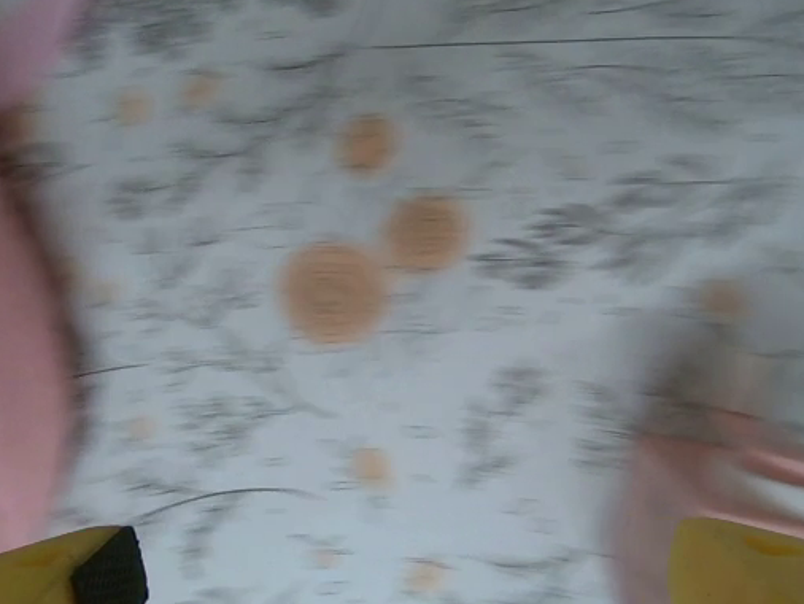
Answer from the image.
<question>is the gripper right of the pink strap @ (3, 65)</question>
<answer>yes</answer>
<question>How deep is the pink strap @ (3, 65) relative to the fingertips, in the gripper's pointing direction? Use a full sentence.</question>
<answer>Looking down the gripper's axis, the fingertips are behind the pink strap @ (3, 65) by 19.1 centimeters.</answer>
